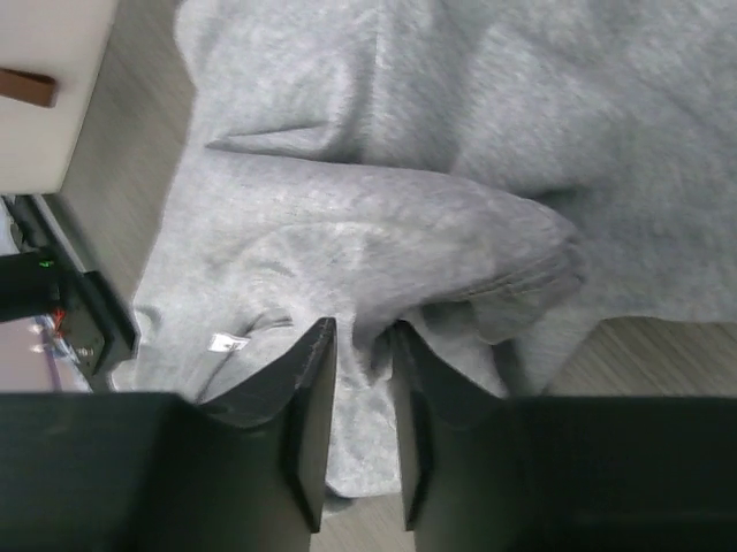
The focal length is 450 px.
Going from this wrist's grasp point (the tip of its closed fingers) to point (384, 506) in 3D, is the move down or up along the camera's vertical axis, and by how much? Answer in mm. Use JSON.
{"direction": "down", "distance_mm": 111}

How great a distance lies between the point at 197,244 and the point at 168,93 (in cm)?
14.3

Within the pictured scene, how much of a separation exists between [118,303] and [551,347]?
0.371 m

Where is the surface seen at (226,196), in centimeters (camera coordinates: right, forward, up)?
(-5.5, 17.3, 3.0)

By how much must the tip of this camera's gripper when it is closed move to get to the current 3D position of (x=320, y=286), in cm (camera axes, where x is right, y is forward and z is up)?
(-1.6, 2.3, 1.4)

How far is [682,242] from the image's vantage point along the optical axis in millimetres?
137

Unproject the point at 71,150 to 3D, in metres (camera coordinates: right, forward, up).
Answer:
(-0.257, 0.385, 0.108)

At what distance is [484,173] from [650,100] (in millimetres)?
50

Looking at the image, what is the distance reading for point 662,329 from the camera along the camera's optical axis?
0.513ft

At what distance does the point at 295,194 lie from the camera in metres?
0.152

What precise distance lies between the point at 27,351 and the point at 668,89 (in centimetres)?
66.3

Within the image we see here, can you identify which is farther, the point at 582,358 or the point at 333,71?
the point at 582,358

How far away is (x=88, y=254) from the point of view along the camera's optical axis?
0.408 m

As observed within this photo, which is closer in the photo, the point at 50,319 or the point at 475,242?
the point at 475,242

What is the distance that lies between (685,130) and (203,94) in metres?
0.184

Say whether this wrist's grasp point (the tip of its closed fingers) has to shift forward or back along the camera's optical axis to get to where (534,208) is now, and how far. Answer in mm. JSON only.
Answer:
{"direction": "back", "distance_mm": 24}

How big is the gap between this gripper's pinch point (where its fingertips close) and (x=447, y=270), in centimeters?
3.7

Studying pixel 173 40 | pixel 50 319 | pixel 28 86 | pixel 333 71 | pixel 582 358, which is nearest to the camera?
pixel 333 71

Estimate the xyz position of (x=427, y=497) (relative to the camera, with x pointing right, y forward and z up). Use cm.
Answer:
(0.9, 7.0, -3.5)

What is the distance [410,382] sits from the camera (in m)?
0.093

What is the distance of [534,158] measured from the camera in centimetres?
14.0

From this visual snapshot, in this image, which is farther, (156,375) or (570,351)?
(156,375)

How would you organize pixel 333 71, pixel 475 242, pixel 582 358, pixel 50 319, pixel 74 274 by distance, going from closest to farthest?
pixel 475 242
pixel 333 71
pixel 582 358
pixel 74 274
pixel 50 319

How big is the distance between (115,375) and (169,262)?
0.434 ft

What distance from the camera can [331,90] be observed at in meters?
0.155

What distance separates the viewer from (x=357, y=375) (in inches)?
6.39

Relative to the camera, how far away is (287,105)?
170 mm
